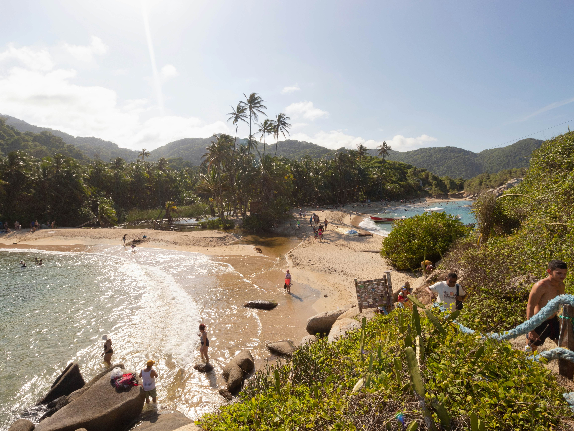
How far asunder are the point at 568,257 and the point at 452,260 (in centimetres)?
307

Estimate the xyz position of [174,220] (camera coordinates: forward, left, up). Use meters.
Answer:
(41.17, 18.00, -0.83)

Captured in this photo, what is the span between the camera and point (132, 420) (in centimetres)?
622

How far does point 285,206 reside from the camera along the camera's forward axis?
3320cm

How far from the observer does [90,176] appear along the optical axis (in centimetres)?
4496

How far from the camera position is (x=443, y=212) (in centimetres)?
1441

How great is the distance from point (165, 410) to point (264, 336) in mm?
3916

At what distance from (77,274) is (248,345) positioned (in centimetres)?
1492

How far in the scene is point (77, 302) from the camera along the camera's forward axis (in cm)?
1283

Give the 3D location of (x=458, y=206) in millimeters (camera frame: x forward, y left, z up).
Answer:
(68119, -43119, 2158)

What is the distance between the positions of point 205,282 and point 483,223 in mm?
13780

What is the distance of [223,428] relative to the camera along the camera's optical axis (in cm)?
337

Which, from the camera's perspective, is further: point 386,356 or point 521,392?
point 386,356

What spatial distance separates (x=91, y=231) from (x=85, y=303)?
20.3 m

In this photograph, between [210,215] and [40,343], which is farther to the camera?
[210,215]

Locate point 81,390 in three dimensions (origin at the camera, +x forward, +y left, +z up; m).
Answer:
(6.79, 5.47, -4.64)

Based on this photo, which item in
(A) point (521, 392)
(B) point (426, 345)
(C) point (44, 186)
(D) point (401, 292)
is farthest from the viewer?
(C) point (44, 186)

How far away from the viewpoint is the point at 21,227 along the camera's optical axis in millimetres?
30351

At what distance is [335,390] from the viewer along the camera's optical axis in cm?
376

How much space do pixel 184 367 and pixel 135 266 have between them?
13.3 metres

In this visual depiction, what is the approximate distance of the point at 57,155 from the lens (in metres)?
34.8

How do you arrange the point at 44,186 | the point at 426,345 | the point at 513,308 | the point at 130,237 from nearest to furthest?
the point at 426,345 < the point at 513,308 < the point at 130,237 < the point at 44,186

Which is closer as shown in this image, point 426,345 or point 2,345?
point 426,345
